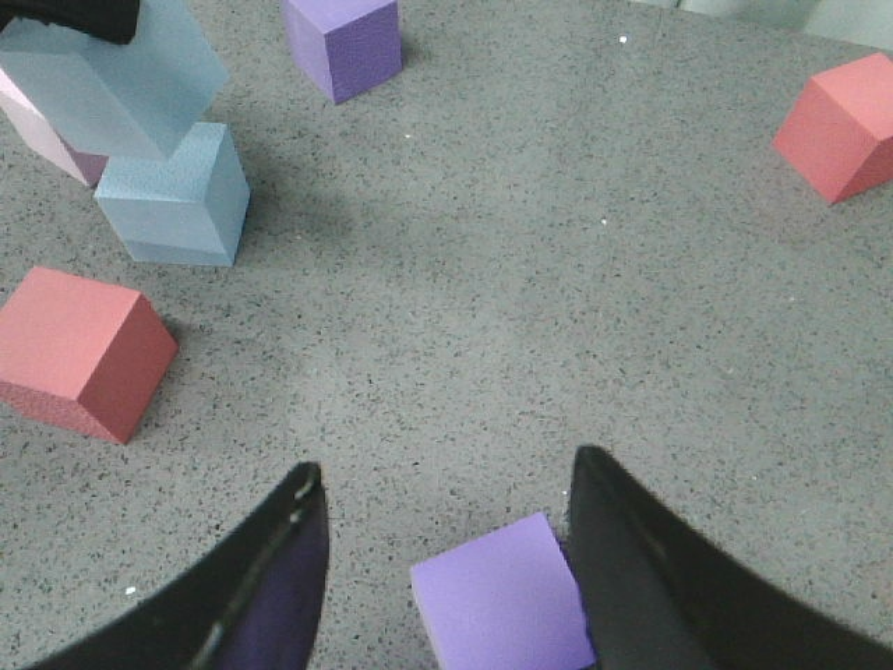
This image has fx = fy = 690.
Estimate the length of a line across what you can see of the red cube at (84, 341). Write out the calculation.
Real size: about 7.8 cm
Edge pixels: (60, 426), (101, 284)
Size in pixels = sqrt((101 - 60)^2 + (426 - 284)^2) = 148 px
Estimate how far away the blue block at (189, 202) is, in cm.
40.5
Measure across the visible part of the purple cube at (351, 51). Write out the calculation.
Real size: about 7.9 cm
Edge pixels: (292, 51), (399, 51)
Size in pixels = 399 - 292 = 107 px
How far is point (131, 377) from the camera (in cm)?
35.6
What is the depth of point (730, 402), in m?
0.388
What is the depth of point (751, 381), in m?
0.395
